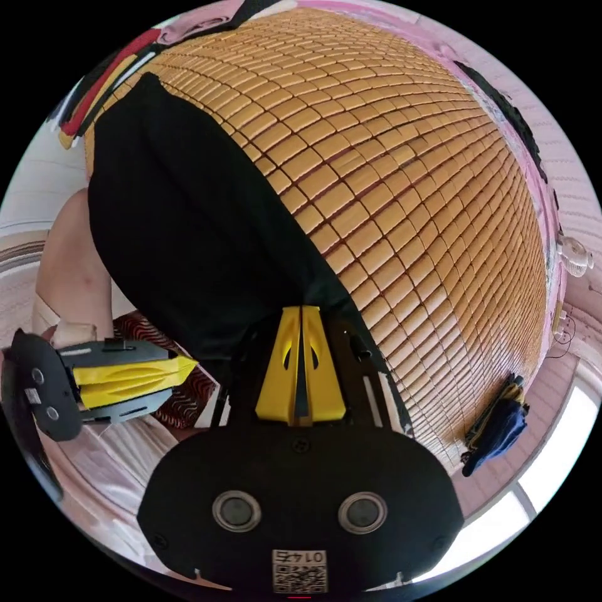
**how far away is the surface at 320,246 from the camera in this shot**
Looks like 21.2 cm.

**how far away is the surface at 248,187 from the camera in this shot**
Looks like 17.7 cm.

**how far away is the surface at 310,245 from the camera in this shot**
Looks like 20.4 cm.

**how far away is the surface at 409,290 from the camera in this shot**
Looks like 23.7 cm.

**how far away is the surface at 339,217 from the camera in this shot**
Looks like 20.4 cm.

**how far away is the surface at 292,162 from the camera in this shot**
Looks like 18.0 cm.

